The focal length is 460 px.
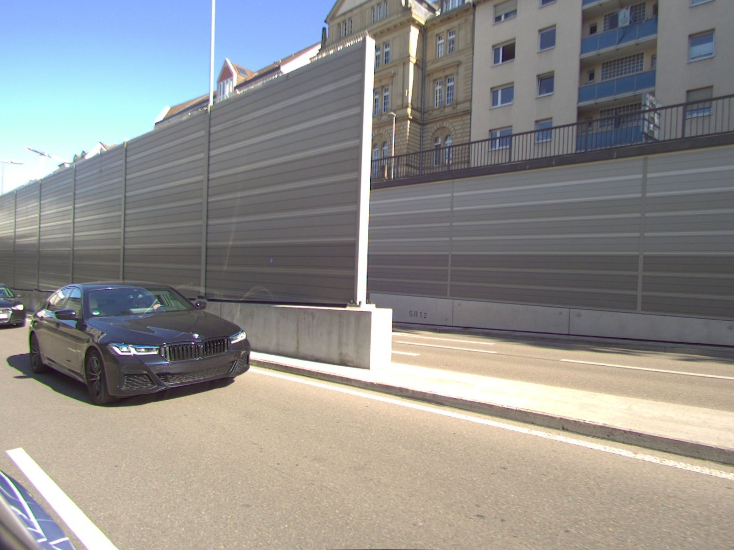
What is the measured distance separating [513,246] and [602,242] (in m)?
2.64

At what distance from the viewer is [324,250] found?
25.0 ft

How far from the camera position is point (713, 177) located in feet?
35.1

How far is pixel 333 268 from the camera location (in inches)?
294

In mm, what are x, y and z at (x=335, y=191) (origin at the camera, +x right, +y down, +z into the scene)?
(-510, -1313, 7426)

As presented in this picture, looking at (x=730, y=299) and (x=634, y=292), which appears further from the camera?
(x=634, y=292)

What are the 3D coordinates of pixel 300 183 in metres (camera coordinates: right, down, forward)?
(-1.15, -1.54, 8.01)

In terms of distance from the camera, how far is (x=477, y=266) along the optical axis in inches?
596

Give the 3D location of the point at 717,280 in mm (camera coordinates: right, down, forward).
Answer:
(8393, 118, 10642)

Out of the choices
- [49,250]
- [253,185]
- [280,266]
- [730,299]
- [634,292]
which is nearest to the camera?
[280,266]

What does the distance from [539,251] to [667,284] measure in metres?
3.47

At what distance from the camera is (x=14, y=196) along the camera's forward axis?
963 inches

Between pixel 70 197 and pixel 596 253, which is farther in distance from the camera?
pixel 70 197

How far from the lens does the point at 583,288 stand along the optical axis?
42.0 feet

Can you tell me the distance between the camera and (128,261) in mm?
13551

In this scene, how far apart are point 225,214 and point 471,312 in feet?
28.9

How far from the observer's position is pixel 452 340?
13.0m

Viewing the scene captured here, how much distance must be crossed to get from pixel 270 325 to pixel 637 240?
9758 mm

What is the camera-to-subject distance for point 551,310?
43.7ft

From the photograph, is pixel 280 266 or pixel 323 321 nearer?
pixel 323 321

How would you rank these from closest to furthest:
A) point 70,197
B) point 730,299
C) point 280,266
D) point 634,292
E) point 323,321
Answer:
1. point 323,321
2. point 280,266
3. point 730,299
4. point 634,292
5. point 70,197

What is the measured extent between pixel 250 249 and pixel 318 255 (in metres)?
2.05

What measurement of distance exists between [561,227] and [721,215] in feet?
12.5
